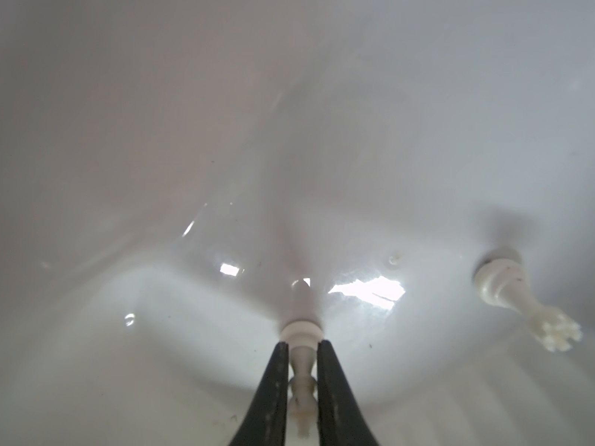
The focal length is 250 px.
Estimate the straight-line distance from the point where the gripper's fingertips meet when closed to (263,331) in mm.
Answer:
23

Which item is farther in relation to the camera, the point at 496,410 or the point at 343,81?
the point at 496,410

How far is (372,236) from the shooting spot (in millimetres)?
92

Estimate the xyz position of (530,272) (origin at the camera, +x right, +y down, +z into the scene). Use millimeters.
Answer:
(91, 18, 96)

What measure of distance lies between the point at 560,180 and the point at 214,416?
168 mm

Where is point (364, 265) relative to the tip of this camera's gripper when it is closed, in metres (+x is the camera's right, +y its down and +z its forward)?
(0.024, -0.033, 0.002)

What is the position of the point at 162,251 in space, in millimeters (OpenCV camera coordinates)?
(-50, 10, 95)

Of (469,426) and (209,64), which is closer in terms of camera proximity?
(209,64)

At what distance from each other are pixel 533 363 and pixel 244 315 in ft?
0.393

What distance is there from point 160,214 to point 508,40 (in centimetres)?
12.0

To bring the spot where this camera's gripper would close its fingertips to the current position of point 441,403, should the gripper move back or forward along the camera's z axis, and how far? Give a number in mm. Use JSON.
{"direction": "forward", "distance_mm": 20}

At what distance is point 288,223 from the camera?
0.091 metres

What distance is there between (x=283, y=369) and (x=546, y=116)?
4.34 inches

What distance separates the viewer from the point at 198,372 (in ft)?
0.392

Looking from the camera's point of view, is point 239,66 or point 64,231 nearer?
point 239,66

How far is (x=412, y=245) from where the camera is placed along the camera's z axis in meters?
0.093

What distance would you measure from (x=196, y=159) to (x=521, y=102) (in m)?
0.104

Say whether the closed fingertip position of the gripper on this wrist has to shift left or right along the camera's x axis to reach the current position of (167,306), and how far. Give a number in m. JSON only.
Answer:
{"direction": "left", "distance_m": 0.056}

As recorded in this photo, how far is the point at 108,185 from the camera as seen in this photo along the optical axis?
0.089 m

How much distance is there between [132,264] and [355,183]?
0.088m

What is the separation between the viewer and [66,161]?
8.6 centimetres

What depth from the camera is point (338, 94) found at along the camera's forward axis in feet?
0.243

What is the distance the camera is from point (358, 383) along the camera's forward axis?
12.1cm

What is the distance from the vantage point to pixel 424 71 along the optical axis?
0.233 feet

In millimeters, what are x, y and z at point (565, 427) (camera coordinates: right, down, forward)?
(94, 67, 88)
